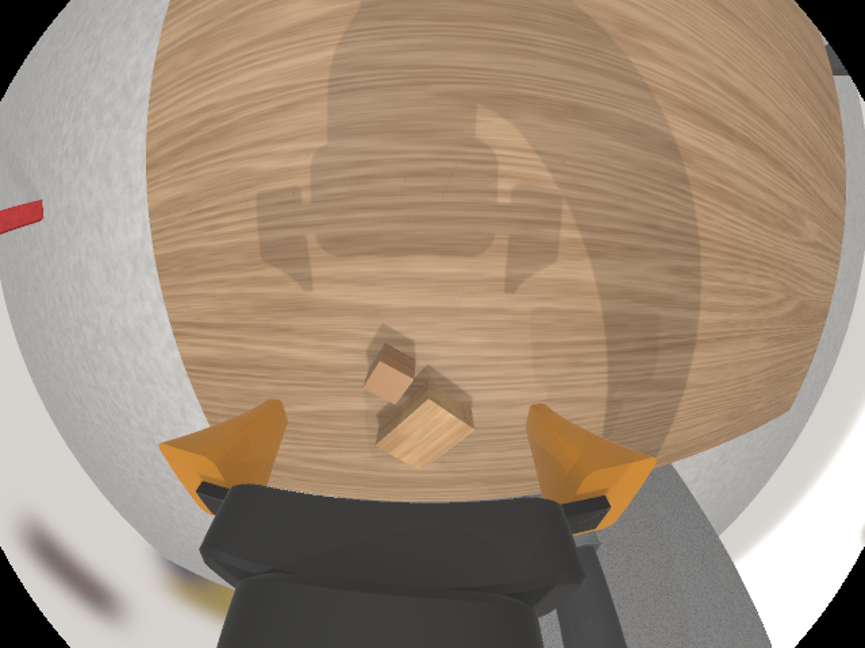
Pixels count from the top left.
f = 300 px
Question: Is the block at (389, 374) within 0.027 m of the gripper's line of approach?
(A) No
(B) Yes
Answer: (B)

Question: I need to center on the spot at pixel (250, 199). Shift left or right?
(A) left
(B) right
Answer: (A)

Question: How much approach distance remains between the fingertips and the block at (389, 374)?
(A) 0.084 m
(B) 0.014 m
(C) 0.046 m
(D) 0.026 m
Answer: (C)

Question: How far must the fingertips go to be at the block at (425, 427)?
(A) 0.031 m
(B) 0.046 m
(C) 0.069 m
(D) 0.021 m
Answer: (C)

